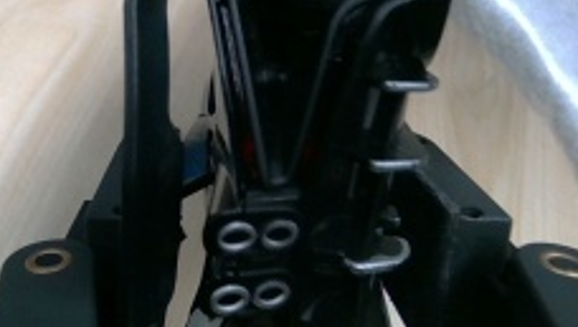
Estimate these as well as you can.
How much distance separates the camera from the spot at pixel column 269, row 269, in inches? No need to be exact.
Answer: 3 inches
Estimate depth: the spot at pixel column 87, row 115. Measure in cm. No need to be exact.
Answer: 18 centimetres
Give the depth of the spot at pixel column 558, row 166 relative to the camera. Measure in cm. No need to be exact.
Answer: 22 centimetres
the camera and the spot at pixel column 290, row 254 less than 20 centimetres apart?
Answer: Yes
